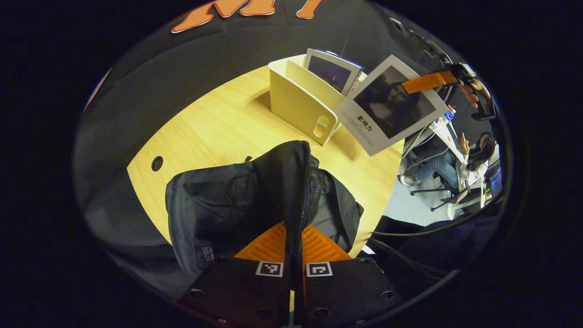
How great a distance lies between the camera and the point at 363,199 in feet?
1.221

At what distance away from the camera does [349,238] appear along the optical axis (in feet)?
0.931

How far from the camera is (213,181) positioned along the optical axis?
11.40 inches

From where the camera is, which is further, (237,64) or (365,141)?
(237,64)

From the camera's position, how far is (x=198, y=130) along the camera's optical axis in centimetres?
40.1

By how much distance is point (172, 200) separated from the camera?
24.0cm

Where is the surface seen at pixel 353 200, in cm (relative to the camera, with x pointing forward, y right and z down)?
(32.2, 15.5, 9.2)

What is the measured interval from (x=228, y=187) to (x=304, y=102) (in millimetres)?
281

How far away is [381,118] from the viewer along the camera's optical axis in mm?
251

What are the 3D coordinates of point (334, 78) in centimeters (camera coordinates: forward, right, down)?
(31.6, 12.0, -27.3)

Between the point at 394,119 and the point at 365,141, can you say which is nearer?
the point at 394,119

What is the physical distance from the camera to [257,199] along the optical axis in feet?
0.970

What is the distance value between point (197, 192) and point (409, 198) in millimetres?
1955

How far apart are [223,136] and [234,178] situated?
0.183m

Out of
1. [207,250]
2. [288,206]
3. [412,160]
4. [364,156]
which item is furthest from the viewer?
[412,160]

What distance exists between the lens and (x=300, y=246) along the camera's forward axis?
0.089 meters

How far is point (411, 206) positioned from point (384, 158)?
4.909 feet

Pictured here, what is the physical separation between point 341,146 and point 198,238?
47.5 centimetres

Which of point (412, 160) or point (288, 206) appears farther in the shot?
point (412, 160)

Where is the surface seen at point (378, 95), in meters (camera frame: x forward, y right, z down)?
(0.225, 0.181, -0.166)

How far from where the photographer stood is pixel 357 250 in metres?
0.311

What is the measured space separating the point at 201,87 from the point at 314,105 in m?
0.456

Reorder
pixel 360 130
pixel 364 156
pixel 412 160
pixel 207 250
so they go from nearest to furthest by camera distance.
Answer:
pixel 207 250 < pixel 360 130 < pixel 364 156 < pixel 412 160
